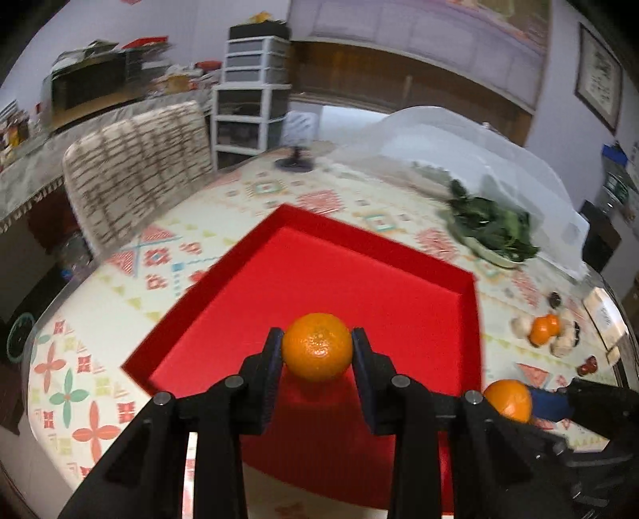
<question>What would you say the width of the orange is?
[1] 11 cm
[2] 6 cm
[3] 3 cm</question>
<answer>3</answer>
<question>I'm trying to tell which is farther from the camera, the orange or the red tray.
[1] the orange
[2] the red tray</question>
<answer>2</answer>
